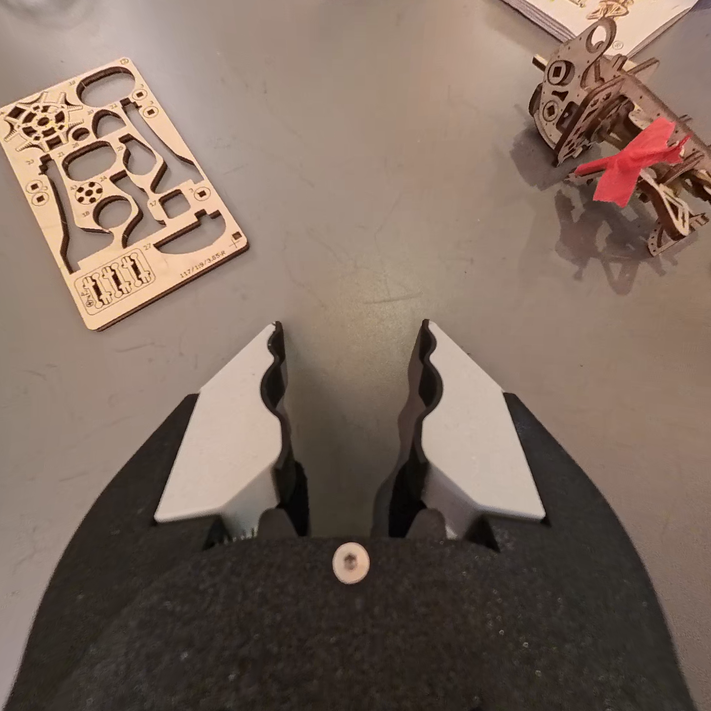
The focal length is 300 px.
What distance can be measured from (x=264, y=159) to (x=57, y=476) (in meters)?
0.195

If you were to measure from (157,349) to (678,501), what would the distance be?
253 millimetres

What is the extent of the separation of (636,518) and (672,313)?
4.14 inches

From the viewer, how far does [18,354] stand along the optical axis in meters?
0.149

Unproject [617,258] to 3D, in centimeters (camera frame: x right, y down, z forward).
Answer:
(14.3, -5.3, 16.2)

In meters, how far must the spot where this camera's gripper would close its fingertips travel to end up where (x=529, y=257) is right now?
0.103

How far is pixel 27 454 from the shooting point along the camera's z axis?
5.41 inches

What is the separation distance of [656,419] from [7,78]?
42.5 cm

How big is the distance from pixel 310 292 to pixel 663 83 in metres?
0.266

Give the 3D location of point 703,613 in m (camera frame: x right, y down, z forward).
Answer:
(0.143, 0.106, 0.123)

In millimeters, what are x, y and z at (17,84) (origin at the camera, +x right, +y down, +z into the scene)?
(-217, -173, 191)

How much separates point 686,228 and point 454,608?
7.25 inches

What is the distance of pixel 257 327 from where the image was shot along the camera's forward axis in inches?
6.03

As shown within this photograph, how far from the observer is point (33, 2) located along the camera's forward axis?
8.24 inches

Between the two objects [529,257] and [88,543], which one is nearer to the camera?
[88,543]

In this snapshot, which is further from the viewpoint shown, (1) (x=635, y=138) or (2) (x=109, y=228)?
(2) (x=109, y=228)

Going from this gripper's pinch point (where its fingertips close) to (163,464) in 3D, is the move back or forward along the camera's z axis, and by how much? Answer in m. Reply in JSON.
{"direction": "back", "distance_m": 0.083}

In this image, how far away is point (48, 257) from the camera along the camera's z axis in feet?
0.530

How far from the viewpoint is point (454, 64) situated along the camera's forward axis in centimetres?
19.7

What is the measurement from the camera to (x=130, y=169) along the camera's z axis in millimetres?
176

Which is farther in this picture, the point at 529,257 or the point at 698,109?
the point at 698,109

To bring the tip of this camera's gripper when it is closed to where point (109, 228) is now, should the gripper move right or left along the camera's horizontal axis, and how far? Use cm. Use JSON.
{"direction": "left", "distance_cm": 13.7}

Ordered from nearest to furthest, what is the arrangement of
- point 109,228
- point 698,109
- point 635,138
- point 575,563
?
point 575,563, point 635,138, point 109,228, point 698,109

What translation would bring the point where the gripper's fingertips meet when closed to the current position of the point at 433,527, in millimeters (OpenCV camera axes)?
(15, 48, -95)

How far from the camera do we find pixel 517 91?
7.52 inches

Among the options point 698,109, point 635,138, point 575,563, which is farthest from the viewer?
point 698,109

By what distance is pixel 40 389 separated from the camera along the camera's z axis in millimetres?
145
